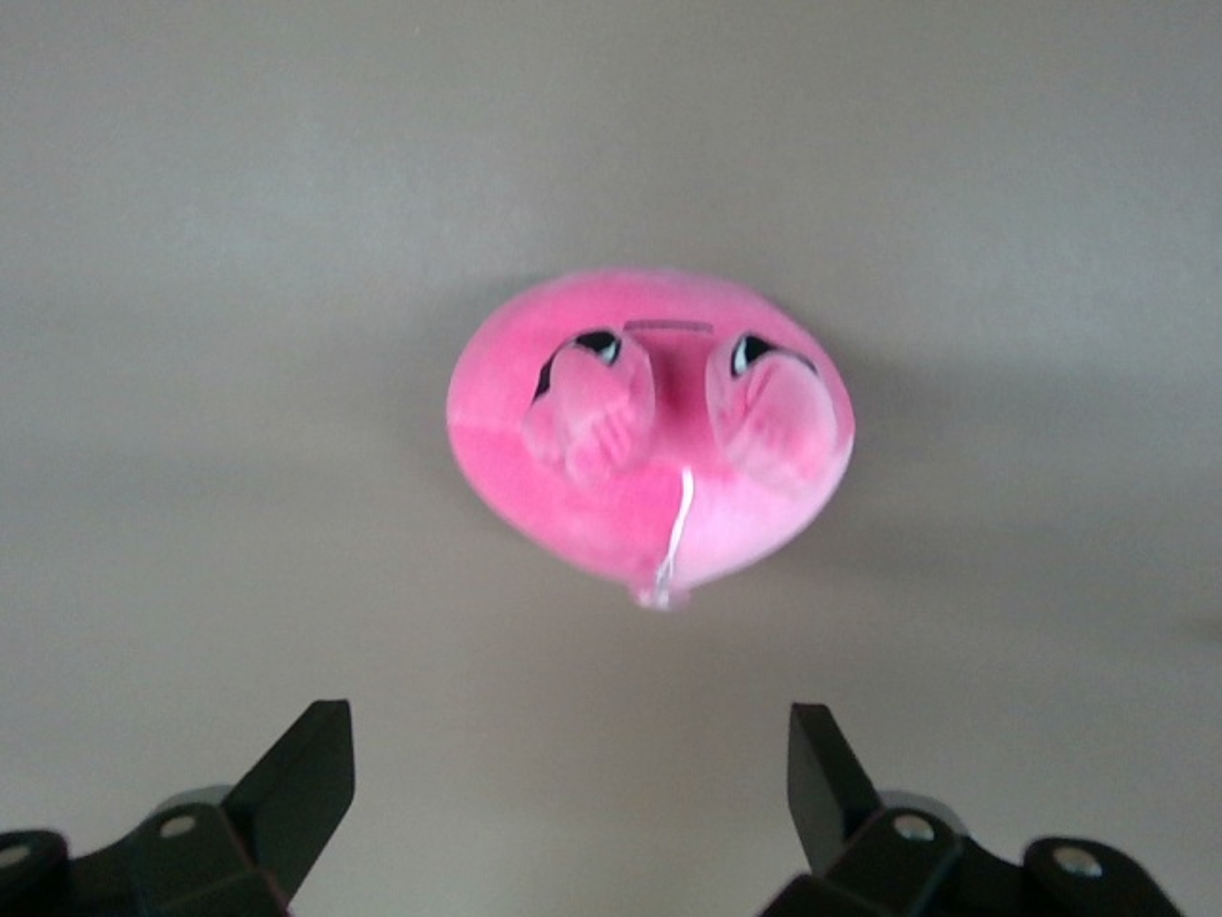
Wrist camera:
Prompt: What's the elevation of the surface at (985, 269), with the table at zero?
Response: 0.000 m

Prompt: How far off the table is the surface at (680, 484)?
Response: 0.145 m

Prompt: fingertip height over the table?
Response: 0.275 m

